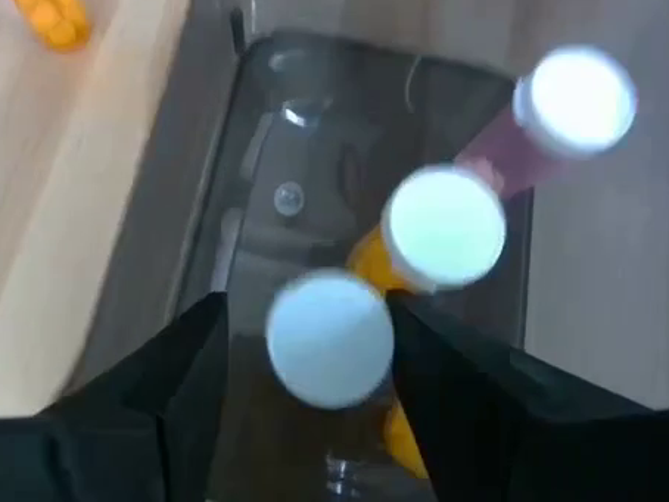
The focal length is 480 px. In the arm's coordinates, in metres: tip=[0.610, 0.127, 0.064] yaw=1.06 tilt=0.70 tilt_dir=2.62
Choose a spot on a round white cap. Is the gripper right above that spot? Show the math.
Round white cap: pixel (576, 96)
Spot straight below the gripper: (319, 315)
Gap right in the image: about 0.066 m
Gap up in the image: about 0.054 m
Image right, in the arm's axes = (cos(yaw), sin(yaw)) = (cos(1.06), sin(1.06)) = (0.489, 0.872)
Image up, in the arm's axes = (-sin(yaw), cos(yaw)) = (-0.872, 0.489)
Move = gap right * image right + gap up * image up = 0.066 * (0.489, 0.872) + 0.054 * (-0.872, 0.489) = (-0.015, 0.084) m
Target = tip + move = (0.610, 0.127) + (-0.015, 0.084) = (0.595, 0.211) m
Distance to move = sqrt((-0.015)^2 + 0.084^2) = 0.085 m
Lined up (within 0.02 m)? 0.085 >= 0.02, so no
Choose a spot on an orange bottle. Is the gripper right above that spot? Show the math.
Orange bottle: pixel (53, 18)
Spot straight below the gripper: (319, 315)
Gap right in the image: about -0.092 m
Gap up in the image: about 0.117 m
Image right, in the arm's axes = (cos(yaw), sin(yaw)) = (cos(1.06), sin(1.06)) = (0.489, 0.872)
Image up, in the arm's axes = (-sin(yaw), cos(yaw)) = (-0.872, 0.489)
Move = gap right * image right + gap up * image up = -0.092 * (0.489, 0.872) + 0.117 * (-0.872, 0.489) = (-0.147, -0.023) m
Target = tip + move = (0.610, 0.127) + (-0.147, -0.023) = (0.463, 0.104) m
Distance to move = sqrt((-0.147)^2 + (-0.023)^2) = 0.149 m
Lined up (within 0.02 m)? 0.149 >= 0.02, so no
